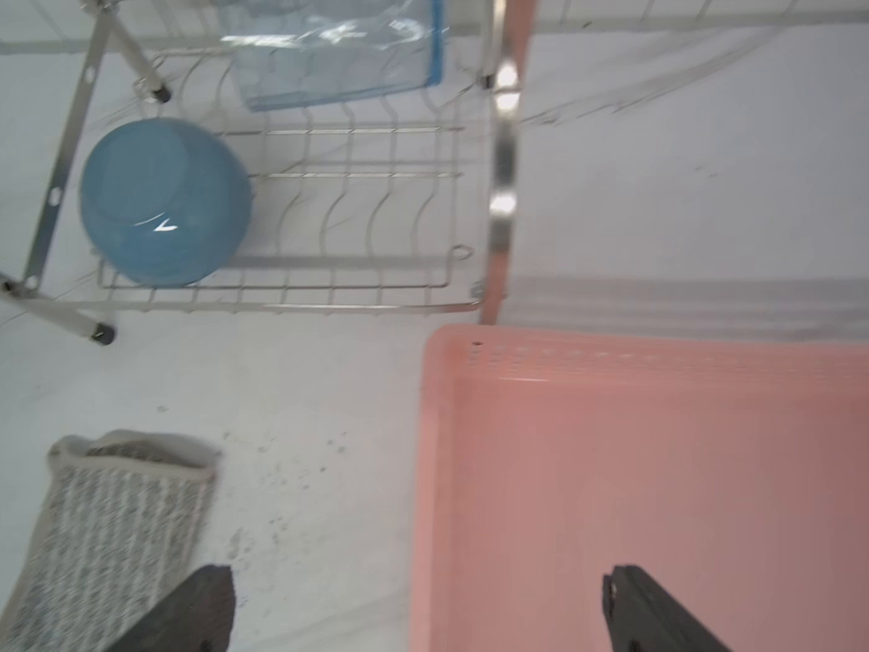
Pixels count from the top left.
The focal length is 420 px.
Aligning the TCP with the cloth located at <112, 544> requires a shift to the left.
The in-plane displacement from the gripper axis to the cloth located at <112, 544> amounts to 0.228 meters to the left and 0.164 meters down.
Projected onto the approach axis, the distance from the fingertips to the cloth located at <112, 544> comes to 0.146 meters.
